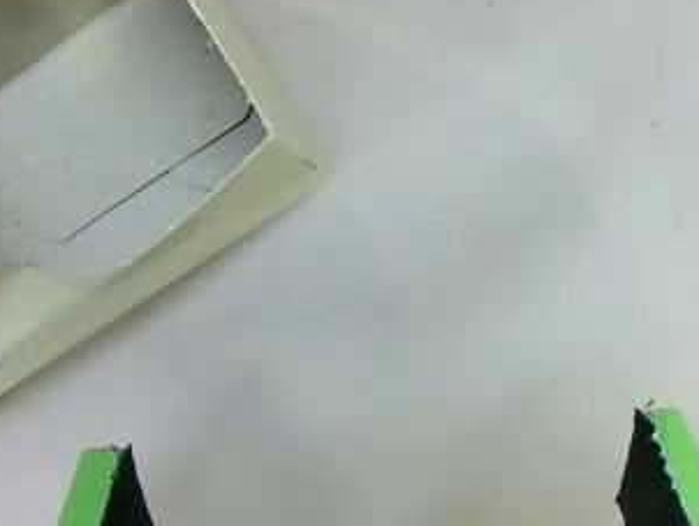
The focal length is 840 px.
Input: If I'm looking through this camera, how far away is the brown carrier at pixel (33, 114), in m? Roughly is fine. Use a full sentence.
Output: Relative to the camera, the brown carrier at pixel (33, 114) sits at a depth of 0.26 meters.
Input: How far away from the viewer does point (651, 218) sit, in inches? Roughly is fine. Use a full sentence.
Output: Point (651, 218) sits 9 inches from the camera.
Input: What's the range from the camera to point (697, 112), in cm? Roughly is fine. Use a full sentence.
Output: Point (697, 112) lies at roughly 23 centimeters from the camera.
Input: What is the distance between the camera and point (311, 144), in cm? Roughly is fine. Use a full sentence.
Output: From the lens, point (311, 144) is about 24 centimeters away.
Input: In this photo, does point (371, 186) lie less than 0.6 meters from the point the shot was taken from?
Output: yes
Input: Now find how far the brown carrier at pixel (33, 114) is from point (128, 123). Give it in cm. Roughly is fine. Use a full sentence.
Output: The distance from point (128, 123) to the brown carrier at pixel (33, 114) is 3 centimeters.
